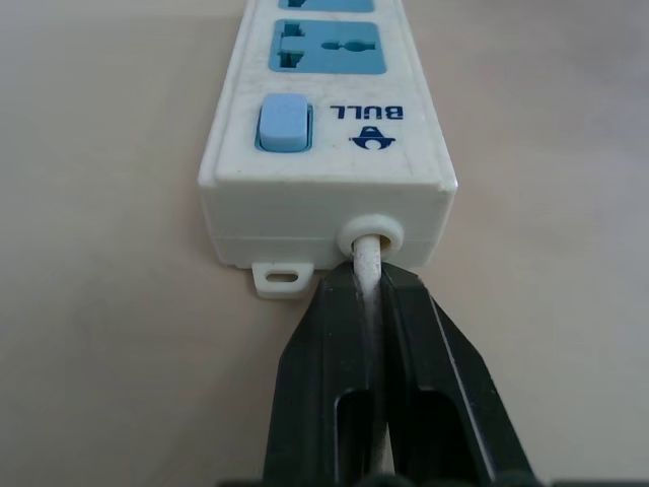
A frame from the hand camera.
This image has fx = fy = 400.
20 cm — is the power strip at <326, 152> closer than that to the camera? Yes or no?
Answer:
Yes.
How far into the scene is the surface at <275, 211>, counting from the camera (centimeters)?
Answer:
Around 9.6 cm.
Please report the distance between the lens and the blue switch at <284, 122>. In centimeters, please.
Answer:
9.5 cm from the camera.
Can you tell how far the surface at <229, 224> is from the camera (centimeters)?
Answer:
Its depth is about 9.8 cm.
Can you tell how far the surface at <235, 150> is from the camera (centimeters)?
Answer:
The surface at <235, 150> sits about 9.4 cm away.
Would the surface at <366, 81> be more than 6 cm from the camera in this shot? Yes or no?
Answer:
Yes.
